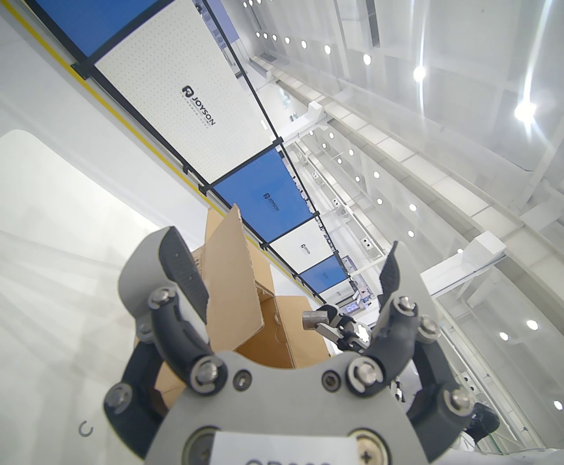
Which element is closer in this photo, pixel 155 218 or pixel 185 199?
pixel 155 218

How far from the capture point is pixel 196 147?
7.491 feet

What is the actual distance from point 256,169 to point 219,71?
110.2cm

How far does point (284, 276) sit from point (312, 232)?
3.415 feet

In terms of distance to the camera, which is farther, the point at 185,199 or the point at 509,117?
the point at 509,117

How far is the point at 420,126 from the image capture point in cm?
770.1

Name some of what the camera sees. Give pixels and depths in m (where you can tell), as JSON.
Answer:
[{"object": "box", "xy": [229, 282], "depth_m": 0.299}, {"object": "held cylinder", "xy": [313, 319]}]

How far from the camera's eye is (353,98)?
366.70 inches

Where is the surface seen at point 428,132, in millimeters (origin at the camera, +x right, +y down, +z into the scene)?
(5250, -3735, 7583)

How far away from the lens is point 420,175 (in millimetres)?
7630

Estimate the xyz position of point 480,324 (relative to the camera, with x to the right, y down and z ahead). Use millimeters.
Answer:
(7690, 3672, 7849)

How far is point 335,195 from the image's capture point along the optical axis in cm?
885.3

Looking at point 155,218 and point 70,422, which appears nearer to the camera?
point 70,422

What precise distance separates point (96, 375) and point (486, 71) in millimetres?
8790

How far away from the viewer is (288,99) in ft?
32.092

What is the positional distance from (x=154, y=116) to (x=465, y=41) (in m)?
7.970

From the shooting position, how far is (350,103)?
943.0cm

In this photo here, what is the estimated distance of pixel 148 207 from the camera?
160.6 centimetres
